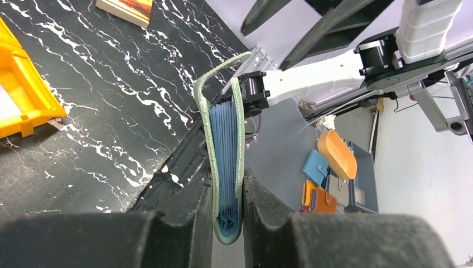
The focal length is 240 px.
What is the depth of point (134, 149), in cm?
46.4
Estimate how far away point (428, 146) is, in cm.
250.1
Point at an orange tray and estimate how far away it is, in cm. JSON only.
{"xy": [332, 148], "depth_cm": 82.0}
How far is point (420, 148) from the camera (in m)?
2.540
